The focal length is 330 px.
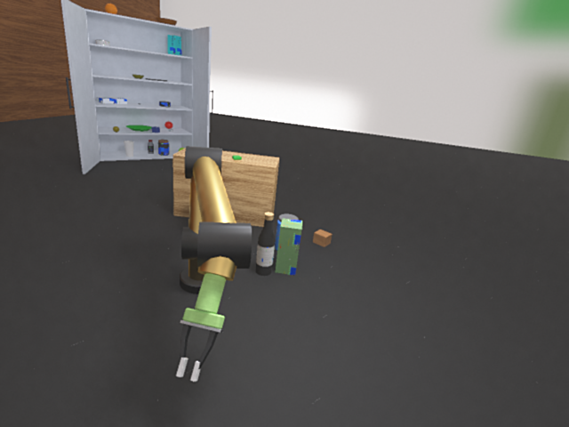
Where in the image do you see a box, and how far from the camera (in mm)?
[288, 246], 1180 mm

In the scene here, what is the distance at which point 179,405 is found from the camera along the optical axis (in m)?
0.703

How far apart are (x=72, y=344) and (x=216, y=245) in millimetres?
484

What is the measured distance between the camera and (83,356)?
0.791m

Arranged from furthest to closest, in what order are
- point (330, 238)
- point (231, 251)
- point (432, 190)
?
point (432, 190)
point (330, 238)
point (231, 251)

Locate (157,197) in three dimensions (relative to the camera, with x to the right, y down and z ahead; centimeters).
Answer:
(-68.8, -8.9, 179.2)

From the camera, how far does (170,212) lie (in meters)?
1.625

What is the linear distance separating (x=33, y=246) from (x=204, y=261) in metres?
0.910

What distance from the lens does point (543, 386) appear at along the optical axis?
0.861m

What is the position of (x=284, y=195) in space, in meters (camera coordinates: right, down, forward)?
(0.003, -0.113, 2.052)

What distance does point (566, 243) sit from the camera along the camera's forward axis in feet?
5.978

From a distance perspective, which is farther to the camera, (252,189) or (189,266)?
(252,189)

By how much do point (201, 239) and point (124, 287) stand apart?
1.731 feet

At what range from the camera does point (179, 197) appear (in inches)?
61.32

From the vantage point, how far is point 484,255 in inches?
61.34

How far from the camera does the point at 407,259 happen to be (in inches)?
56.62

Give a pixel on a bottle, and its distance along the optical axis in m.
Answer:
[266,247], 1.151 m

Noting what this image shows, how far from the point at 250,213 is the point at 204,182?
26.84 inches

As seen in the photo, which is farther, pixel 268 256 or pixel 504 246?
pixel 504 246

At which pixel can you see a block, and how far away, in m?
[322, 237], 1.453 m
